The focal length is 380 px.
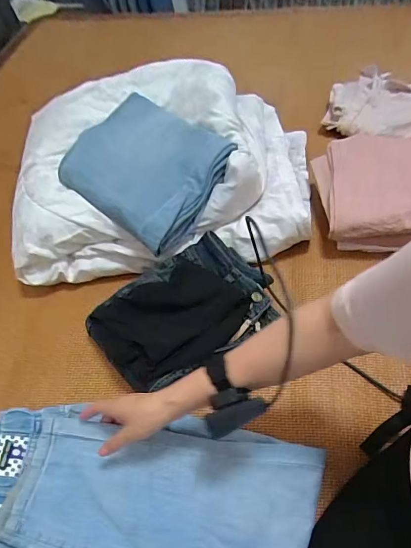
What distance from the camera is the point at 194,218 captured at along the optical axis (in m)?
0.714

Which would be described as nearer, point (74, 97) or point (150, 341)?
point (150, 341)

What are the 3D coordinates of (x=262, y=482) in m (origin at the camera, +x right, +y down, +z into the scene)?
(0.073, 0.273, 0.437)

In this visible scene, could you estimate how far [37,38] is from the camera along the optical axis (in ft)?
4.614

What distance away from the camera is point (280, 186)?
2.445 feet

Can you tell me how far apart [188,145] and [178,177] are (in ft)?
0.218

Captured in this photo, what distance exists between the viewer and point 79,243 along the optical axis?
739 mm

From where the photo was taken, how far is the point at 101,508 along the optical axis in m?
0.453

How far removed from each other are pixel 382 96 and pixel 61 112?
0.691m

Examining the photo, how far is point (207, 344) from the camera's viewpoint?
0.564 m

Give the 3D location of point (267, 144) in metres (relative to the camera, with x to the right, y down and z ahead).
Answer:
(0.135, -0.238, 0.839)

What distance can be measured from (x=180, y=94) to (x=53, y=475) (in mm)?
693

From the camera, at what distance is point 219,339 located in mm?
568

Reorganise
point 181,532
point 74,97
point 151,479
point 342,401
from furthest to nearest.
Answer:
point 74,97, point 342,401, point 151,479, point 181,532

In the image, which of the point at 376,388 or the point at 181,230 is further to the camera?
the point at 181,230

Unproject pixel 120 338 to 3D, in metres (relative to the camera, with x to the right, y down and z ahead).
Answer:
(-0.118, 0.102, 0.578)

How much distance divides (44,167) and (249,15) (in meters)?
0.954

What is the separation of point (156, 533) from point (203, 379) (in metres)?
0.210

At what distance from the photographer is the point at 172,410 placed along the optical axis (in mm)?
423

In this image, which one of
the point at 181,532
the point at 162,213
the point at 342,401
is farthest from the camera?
the point at 162,213

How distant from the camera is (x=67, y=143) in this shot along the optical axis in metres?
0.827

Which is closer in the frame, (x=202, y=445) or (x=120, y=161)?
(x=202, y=445)

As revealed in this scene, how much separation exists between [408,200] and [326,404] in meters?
0.384
